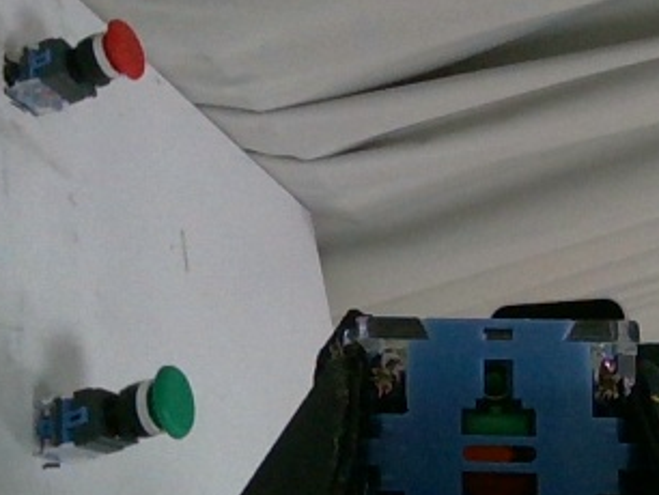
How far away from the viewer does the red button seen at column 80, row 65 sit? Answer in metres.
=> 0.504
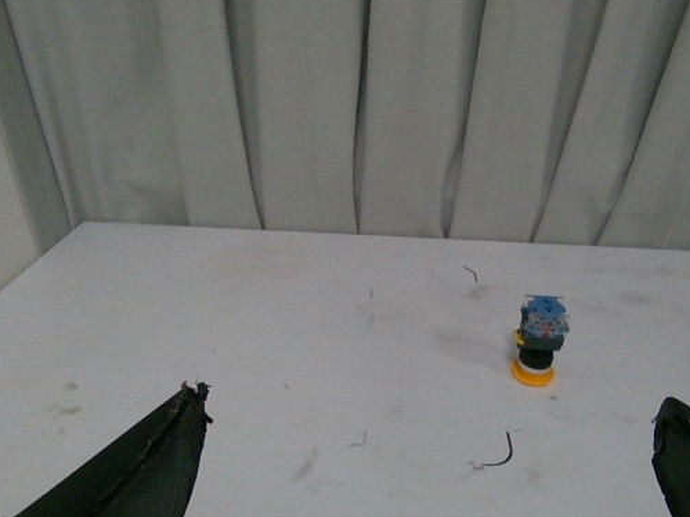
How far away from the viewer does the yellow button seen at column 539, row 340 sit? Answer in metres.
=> 0.449
